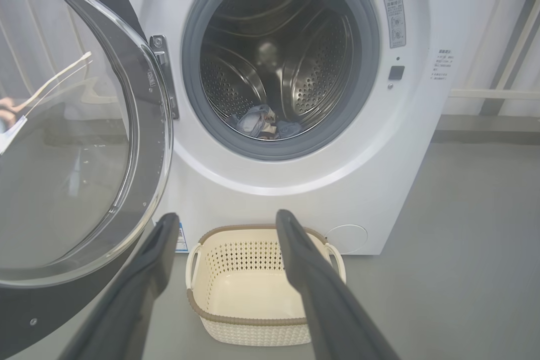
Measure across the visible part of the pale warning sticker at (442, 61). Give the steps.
Actual size ≈ 4.7 cm
Endpoints: (442, 49), (442, 80)
Apparent size = 80 − 49 = 31 px
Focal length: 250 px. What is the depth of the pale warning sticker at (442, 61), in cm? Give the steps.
Depth = focal length × actual size ÷ apparent size = 250 × 4.7 ÷ 31 = 37.9 cm
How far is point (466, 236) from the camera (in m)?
0.664
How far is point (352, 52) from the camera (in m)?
0.403
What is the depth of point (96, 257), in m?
0.227
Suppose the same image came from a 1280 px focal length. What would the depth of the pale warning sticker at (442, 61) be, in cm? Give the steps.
Depth = focal length × actual size ÷ apparent size = 1280 × 4.7 ÷ 31 = 194.1 cm
